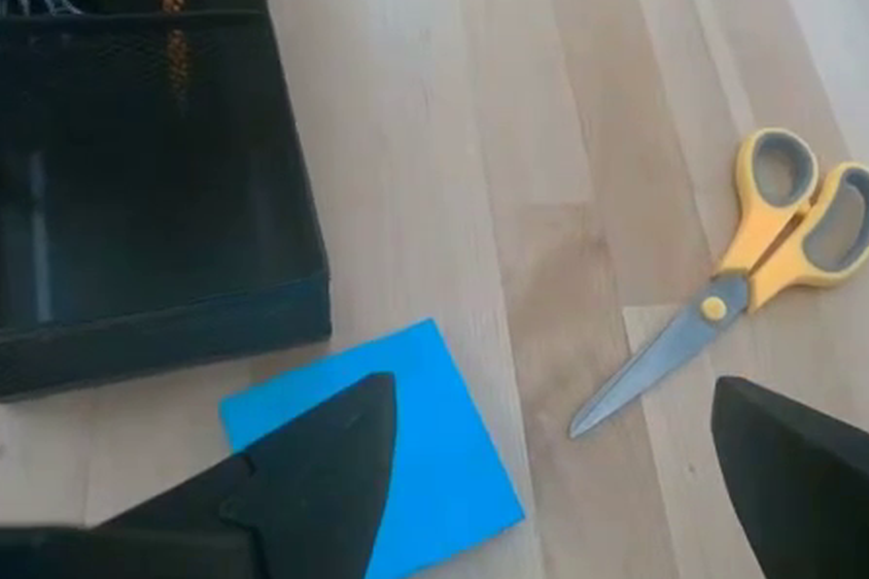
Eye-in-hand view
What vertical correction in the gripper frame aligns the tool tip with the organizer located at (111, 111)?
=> Up by 4.6 cm.
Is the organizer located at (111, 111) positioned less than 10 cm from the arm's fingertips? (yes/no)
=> No.
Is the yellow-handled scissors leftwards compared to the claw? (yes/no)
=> No.
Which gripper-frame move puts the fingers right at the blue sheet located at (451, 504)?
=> Left by 2.4 cm, then down by 6.8 cm, then forward by 7.0 cm.
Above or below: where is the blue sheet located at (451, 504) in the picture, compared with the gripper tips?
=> Below.
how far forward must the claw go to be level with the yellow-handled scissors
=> 16.7 cm.
